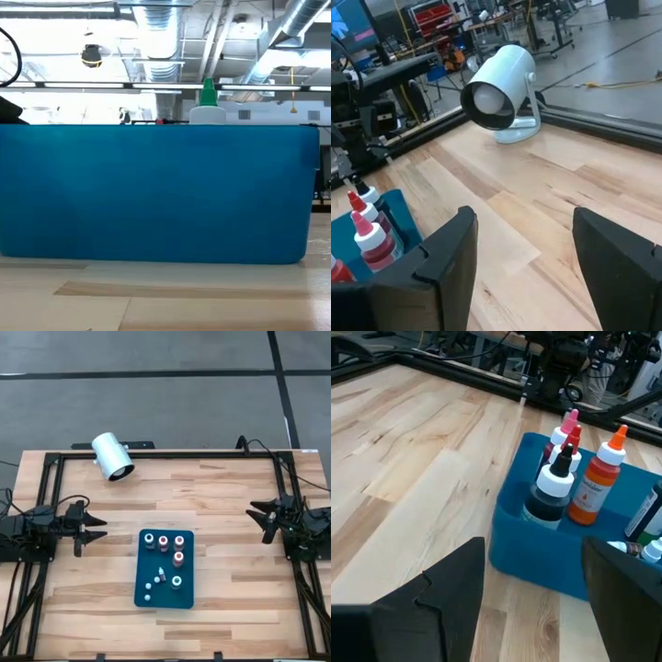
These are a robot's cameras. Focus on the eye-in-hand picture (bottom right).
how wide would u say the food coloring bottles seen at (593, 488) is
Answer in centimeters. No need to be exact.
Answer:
3 centimeters
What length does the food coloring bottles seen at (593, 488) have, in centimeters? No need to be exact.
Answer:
12 centimeters
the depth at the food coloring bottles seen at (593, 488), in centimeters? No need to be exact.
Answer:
33 centimeters
